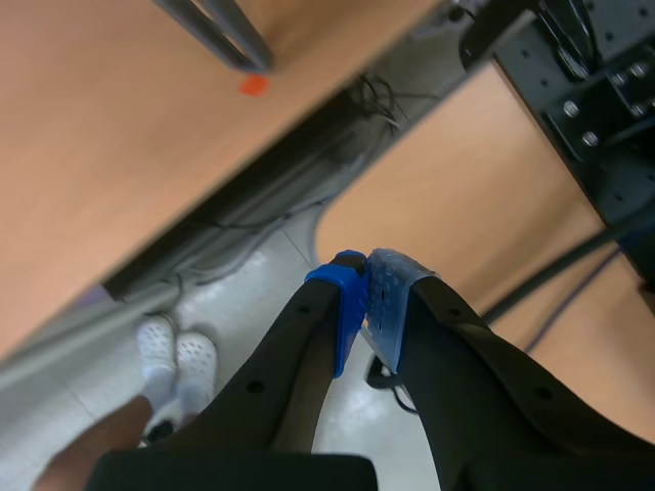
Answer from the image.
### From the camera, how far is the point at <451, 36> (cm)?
About 106.2 cm from the camera.

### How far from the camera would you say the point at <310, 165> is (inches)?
Approximately 24.0 in.

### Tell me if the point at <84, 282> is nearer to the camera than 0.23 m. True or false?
false

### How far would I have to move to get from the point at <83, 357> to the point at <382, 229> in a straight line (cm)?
About 124.1 cm apart.

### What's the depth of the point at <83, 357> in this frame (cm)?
Looks like 124.7 cm.

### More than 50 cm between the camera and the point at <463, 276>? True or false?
false

